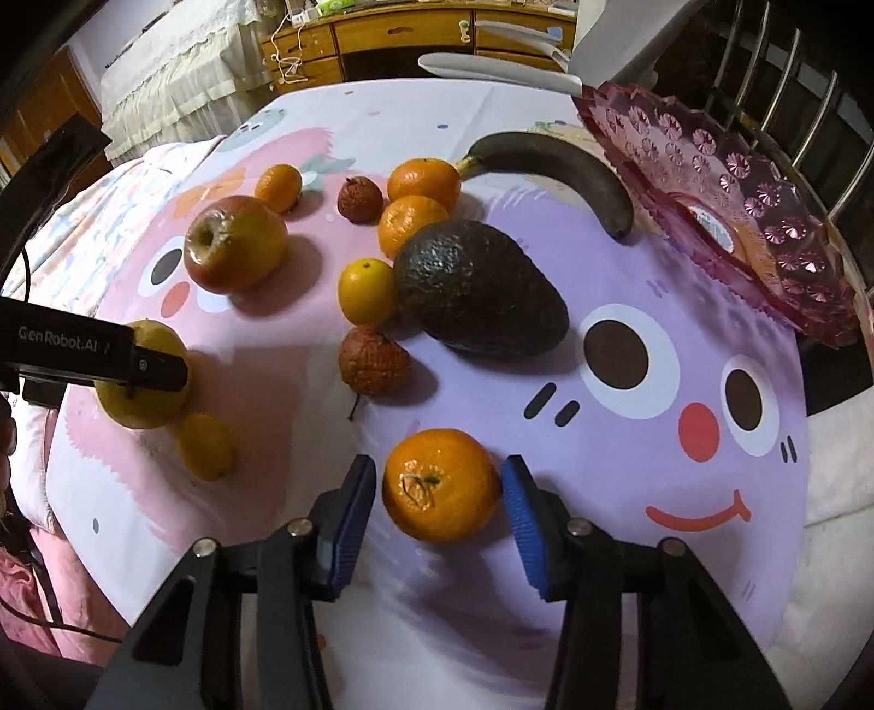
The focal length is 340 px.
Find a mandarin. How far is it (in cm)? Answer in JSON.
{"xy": [441, 484], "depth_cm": 10.3}
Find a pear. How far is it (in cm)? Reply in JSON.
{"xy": [157, 409], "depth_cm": 13.5}
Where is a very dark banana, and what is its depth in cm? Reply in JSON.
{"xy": [557, 172], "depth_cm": 20.7}
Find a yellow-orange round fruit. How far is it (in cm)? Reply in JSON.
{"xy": [367, 291], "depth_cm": 14.8}
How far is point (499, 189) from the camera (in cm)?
21.3
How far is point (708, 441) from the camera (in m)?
0.139
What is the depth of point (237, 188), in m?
0.248
